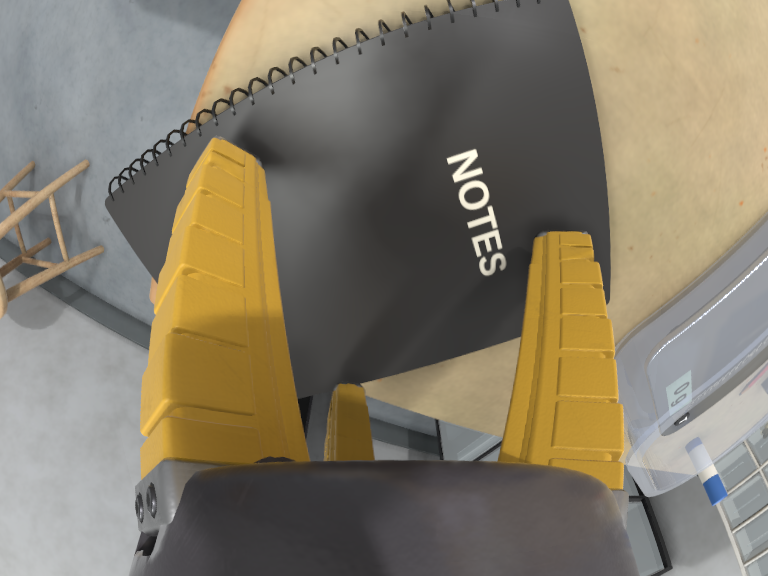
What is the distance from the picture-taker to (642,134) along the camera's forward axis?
120 millimetres

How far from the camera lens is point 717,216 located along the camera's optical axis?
0.459 ft

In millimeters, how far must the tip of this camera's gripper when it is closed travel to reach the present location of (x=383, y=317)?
31

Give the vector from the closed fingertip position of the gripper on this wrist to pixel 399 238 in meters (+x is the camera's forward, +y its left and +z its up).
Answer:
(0.004, -0.007, 0.017)

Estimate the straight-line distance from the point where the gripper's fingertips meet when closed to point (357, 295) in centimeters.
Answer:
2.3

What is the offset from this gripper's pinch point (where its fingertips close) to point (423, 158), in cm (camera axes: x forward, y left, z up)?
(-1.5, -1.5, 4.4)

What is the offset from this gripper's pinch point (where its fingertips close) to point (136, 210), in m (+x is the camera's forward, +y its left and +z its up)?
(-0.008, 0.110, 0.032)

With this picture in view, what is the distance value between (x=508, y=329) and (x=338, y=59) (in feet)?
0.462

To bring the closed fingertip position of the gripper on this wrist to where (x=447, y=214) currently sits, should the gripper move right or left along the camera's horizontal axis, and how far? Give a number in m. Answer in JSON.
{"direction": "right", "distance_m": 0.025}

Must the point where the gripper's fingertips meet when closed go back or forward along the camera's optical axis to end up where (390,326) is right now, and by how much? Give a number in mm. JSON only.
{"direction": "forward", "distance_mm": 30}

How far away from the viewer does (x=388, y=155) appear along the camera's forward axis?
0.120 metres

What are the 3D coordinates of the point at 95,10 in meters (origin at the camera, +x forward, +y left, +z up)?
(0.512, 0.789, 0.759)

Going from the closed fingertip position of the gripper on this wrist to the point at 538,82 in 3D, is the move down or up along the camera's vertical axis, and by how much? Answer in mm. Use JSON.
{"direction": "up", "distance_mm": 70}

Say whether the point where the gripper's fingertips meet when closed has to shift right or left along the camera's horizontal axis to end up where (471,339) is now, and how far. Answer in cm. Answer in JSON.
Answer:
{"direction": "right", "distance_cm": 4.4}

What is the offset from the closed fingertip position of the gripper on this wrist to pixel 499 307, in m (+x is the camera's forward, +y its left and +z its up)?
(0.024, -0.055, -0.012)

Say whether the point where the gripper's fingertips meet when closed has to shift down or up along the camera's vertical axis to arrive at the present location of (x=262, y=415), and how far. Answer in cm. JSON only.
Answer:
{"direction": "down", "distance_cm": 2.3}

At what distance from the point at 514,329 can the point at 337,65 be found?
0.464 feet

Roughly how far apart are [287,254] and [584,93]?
5.32 inches

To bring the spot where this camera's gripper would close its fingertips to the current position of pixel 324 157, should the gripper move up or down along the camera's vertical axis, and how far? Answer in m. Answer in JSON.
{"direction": "up", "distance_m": 0.044}

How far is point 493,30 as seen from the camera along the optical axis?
0.306ft
